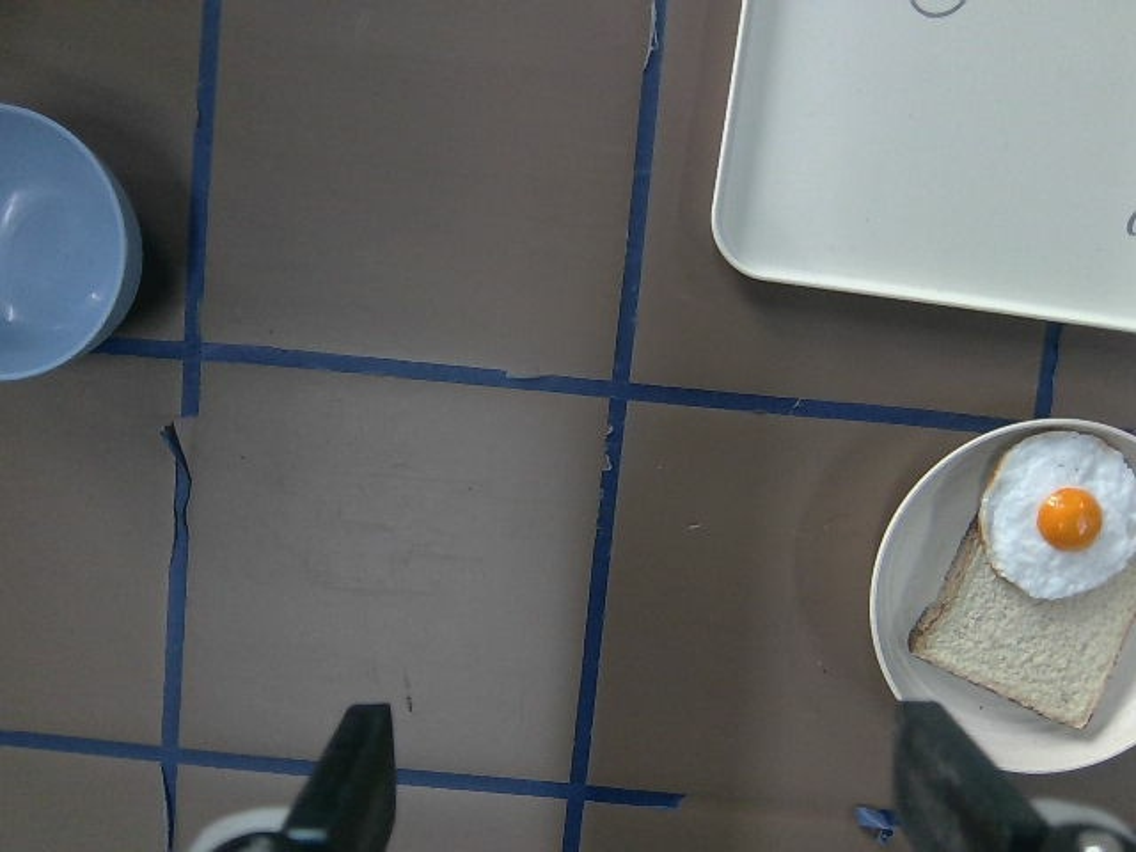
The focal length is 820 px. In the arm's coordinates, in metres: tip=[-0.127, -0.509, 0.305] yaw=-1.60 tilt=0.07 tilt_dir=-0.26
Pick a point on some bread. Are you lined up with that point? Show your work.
Bread: at (1048, 655)
Going straight down, the gripper lands at: (590, 505)
Error right in the picture ≈ 0.254 m
Error up in the picture ≈ -0.088 m
Picture right, in the arm's axes = (cos(yaw), sin(yaw)) = (cos(-1.60), sin(-1.60)) = (-0.029, -1.000)
Picture up, in the arm's axes = (-sin(yaw), cos(yaw)) = (1.000, -0.029)
Move = error right · picture right + error up · picture up = 0.254 · (-0.029, -1.000) + (-0.088) · (1.000, -0.029) = (-0.095, -0.251) m
New position = tip + move = (-0.127, -0.509) + (-0.095, -0.251) = (-0.222, -0.760) m
Distance to move = √((-0.095)² + (-0.251)²) = 0.268 m
Lined up (within 0.02 m)? 0.268 ≥ 0.02, so no
